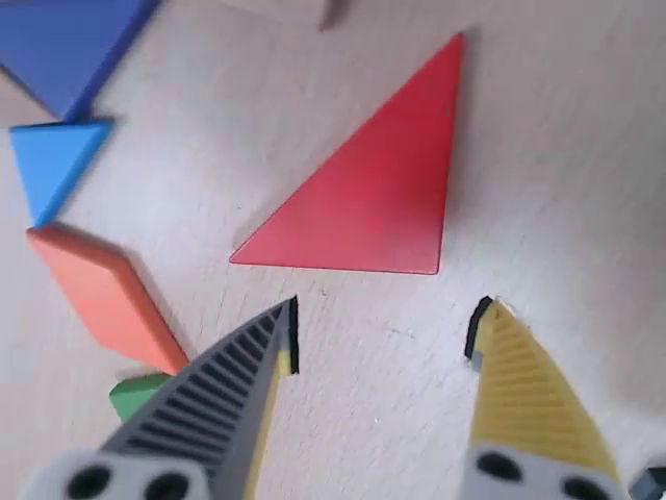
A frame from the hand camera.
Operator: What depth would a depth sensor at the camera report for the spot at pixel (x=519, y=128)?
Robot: Approximately 13.5 cm.
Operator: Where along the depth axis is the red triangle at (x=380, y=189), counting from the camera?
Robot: Approximately 14.3 cm.
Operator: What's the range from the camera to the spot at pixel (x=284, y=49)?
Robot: Approximately 13.9 cm.
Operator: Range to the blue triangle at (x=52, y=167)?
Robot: Approximately 16.0 cm.
